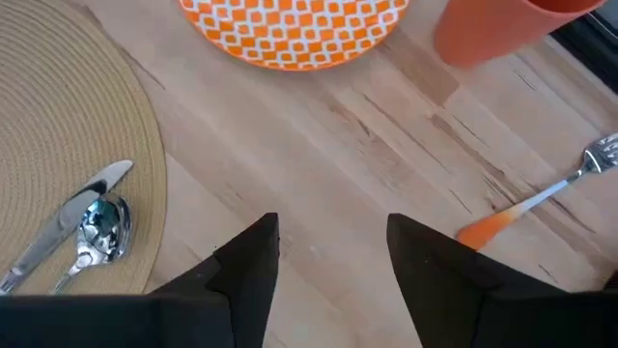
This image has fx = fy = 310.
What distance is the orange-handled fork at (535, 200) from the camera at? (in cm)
Looks like 27.3 cm.
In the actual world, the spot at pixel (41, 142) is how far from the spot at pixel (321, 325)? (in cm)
27.4 cm
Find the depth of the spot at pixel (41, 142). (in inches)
Somewhere near 9.9 in.
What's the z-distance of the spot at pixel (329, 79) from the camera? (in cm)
27.3 cm, roughly.
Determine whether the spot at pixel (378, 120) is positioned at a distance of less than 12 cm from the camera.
no
